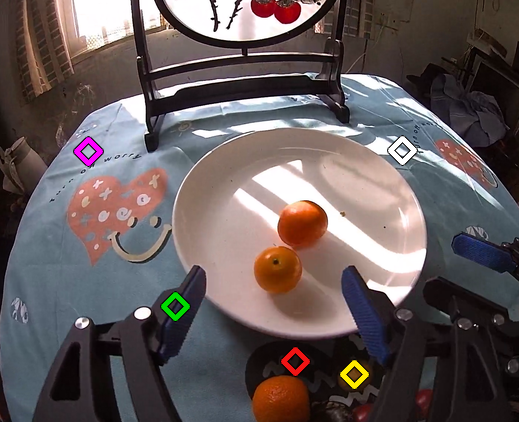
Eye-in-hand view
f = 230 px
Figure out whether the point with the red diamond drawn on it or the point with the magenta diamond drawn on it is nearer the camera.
The point with the red diamond drawn on it.
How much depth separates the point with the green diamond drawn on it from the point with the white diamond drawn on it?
22.6 cm.
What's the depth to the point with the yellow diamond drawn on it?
12.5 cm.
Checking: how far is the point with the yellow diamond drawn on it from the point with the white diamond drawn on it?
32.9 cm.
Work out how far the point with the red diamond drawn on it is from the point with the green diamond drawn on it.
12.3 cm.
